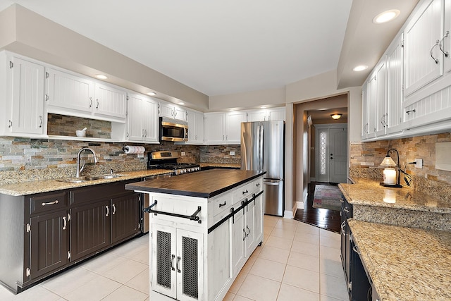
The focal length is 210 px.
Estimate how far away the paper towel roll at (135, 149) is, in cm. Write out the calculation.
Edges: (122, 149), (145, 150)
True size ≈ 39.7 cm
Apparent size = √((145 − 122)² + (150 − 149)²) = 23 px
Distance from the camera = focal length × true size / apparent size = 210 × 39.7 / 23 = 362.5 cm
